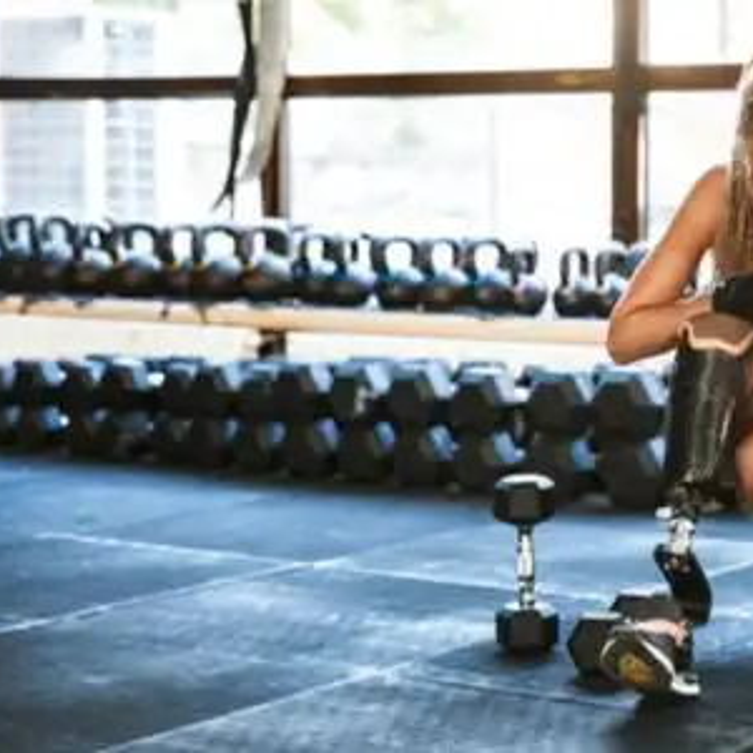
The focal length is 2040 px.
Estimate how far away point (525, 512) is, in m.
3.01
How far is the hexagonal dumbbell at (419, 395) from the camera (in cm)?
481.2
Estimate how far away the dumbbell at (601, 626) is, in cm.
278.5
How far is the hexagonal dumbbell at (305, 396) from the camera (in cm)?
497.7
